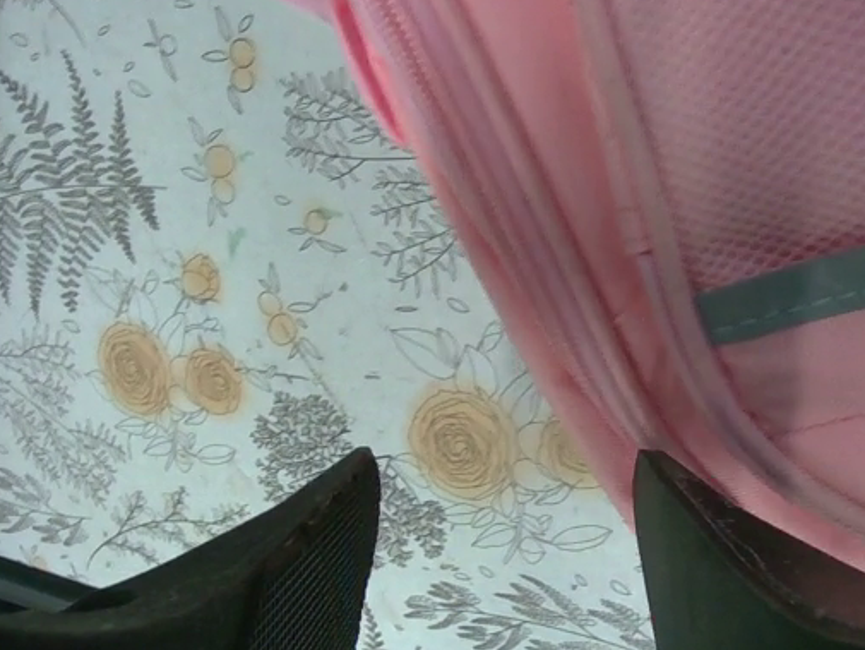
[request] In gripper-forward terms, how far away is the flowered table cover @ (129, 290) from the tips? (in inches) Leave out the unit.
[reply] 5.0
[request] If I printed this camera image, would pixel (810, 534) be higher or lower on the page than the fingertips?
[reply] lower
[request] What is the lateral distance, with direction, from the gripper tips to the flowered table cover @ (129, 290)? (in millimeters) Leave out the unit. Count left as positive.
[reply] +149
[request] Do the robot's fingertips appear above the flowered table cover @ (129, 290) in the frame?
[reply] no
